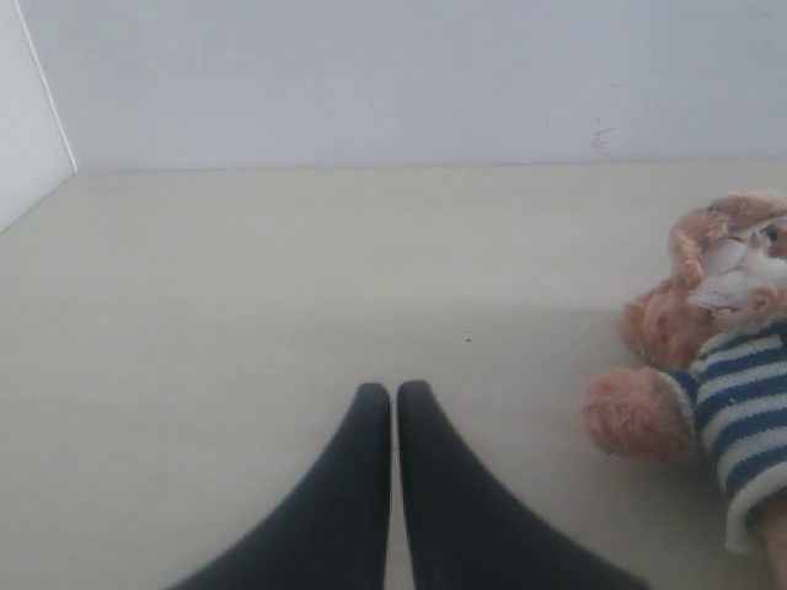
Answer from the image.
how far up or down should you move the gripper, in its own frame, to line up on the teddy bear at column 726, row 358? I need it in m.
0.075 m down
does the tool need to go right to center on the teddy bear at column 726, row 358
yes
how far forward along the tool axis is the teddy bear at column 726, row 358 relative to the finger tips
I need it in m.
approximately 0.164 m
